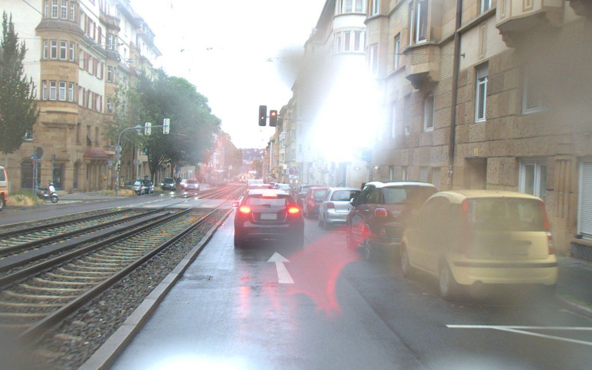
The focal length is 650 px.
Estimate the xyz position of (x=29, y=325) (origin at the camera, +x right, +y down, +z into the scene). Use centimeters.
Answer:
(-297, 149, 715)

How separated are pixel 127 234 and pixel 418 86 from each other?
48.7ft

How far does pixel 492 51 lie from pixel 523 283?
1225 centimetres

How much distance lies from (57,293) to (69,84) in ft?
160

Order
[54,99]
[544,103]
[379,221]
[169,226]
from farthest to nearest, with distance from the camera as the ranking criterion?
1. [54,99]
2. [169,226]
3. [544,103]
4. [379,221]

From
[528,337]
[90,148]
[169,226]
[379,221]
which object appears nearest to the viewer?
[528,337]

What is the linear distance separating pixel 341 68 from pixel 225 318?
163ft

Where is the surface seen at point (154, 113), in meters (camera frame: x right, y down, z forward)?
(-16.65, -8.06, 76.04)

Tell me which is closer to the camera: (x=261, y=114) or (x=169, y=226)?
(x=169, y=226)

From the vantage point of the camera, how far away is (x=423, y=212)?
10987mm

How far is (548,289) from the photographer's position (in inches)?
364

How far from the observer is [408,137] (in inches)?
1185

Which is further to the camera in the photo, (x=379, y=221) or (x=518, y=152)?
(x=518, y=152)

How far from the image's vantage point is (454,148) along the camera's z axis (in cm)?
2311

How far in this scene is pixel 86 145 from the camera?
60.5 meters

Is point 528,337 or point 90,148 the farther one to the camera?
point 90,148

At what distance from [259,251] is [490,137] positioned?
8510 mm

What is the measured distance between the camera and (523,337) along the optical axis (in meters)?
8.46

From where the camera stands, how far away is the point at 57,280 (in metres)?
10.6

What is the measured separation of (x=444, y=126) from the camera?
2452 cm

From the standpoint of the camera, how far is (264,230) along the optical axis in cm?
1555

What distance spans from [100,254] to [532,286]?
927 centimetres

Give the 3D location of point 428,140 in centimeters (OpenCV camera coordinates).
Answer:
(540, -172, 2682)
